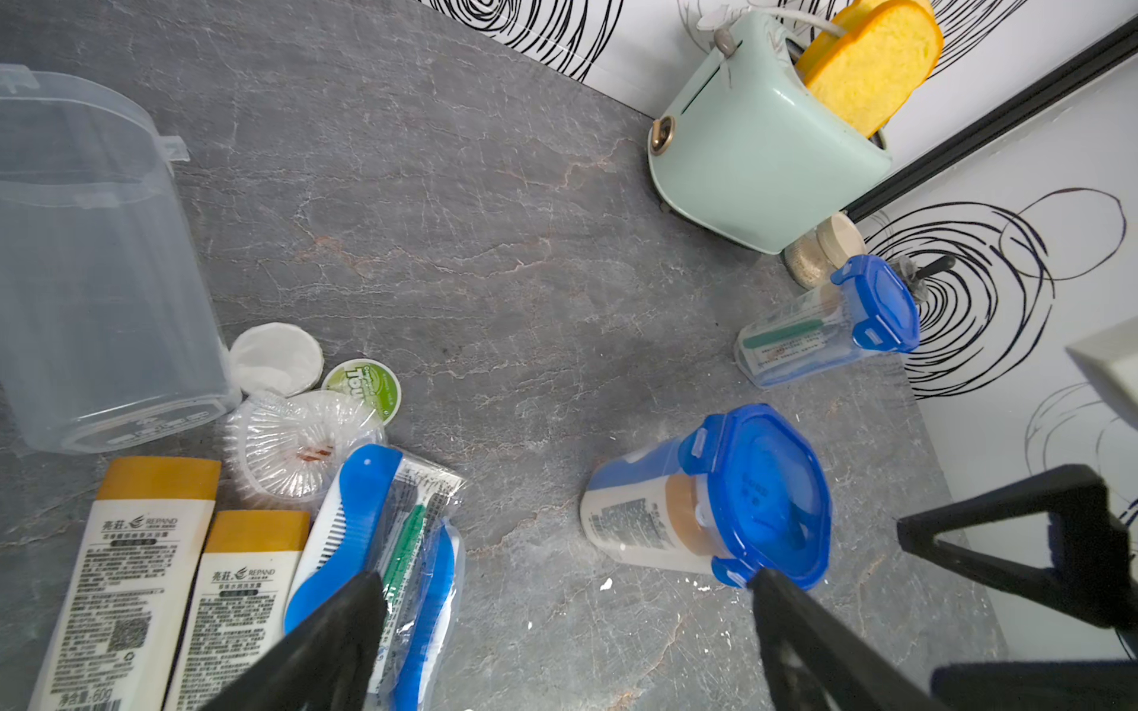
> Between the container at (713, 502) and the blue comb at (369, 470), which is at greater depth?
the blue comb
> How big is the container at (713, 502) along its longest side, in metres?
0.153 m
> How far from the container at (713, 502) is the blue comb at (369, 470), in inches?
7.3 in
